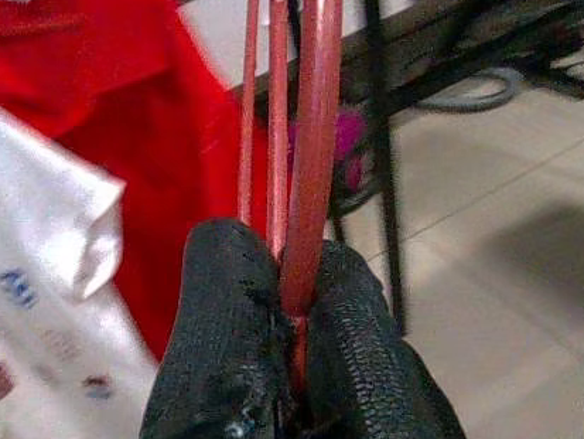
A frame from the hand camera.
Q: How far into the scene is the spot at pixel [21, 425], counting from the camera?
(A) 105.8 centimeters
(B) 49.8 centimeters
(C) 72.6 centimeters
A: (C) 72.6 centimeters
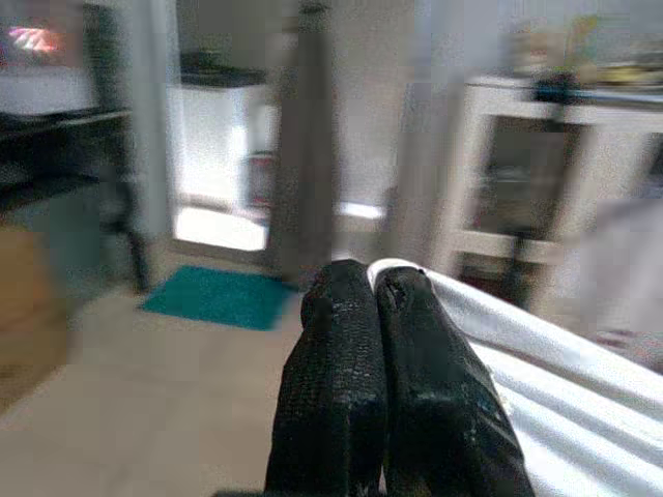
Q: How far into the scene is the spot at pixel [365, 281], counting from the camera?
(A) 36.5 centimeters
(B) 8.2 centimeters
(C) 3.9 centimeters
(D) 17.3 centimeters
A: (B) 8.2 centimeters
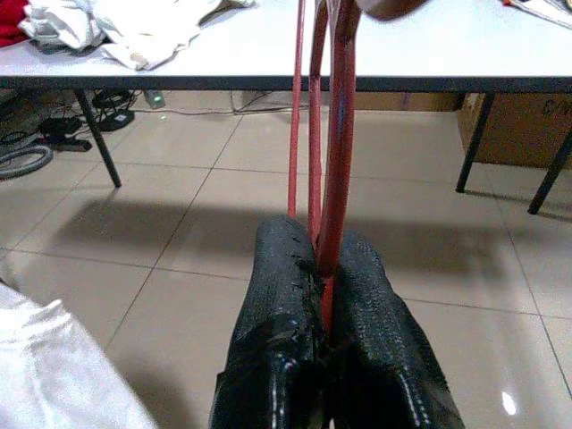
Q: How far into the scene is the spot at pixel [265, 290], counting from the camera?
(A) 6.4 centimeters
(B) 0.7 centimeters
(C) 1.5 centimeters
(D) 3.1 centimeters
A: (A) 6.4 centimeters
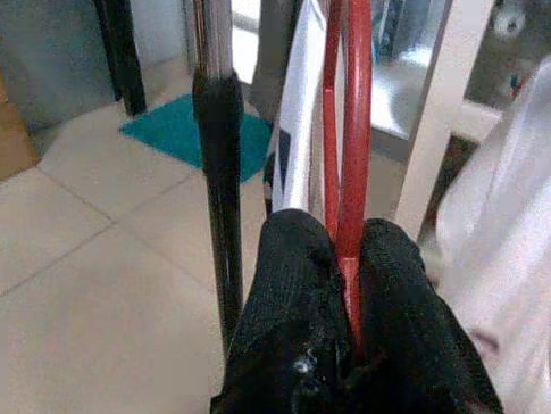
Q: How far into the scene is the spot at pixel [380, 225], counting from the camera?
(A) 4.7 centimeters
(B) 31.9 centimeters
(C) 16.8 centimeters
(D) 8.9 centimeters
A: (D) 8.9 centimeters
